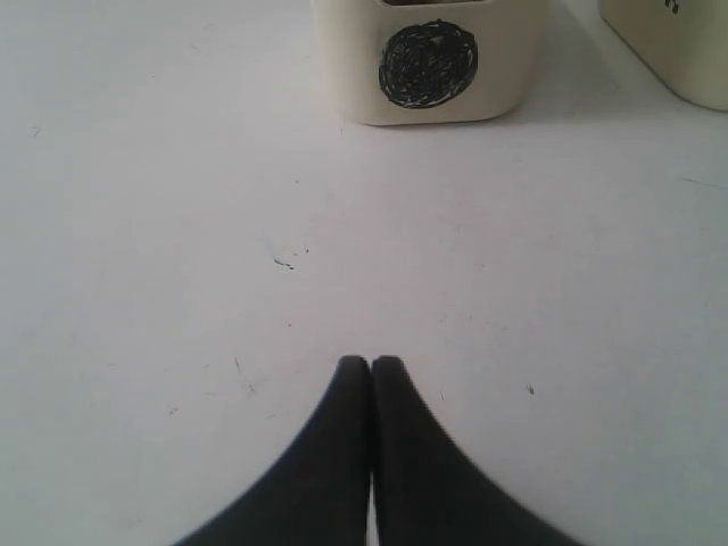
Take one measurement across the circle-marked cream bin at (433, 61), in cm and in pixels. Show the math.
Actual size ≈ 14.9 cm
Opposite edges: (324, 62), (532, 62)
Size in pixels = 532 - 324 = 208 px
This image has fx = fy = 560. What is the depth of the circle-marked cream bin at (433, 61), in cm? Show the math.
Distance from the camera = focal length × actual size / size in pixels = 560 × 14.9 / 208 = 40.1 cm
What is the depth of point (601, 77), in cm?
47.0
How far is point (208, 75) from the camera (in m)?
0.503
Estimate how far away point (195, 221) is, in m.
0.356
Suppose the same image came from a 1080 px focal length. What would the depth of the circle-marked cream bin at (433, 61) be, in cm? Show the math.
Distance from the camera = focal length × actual size / size in pixels = 1080 × 14.9 / 208 = 77.4 cm
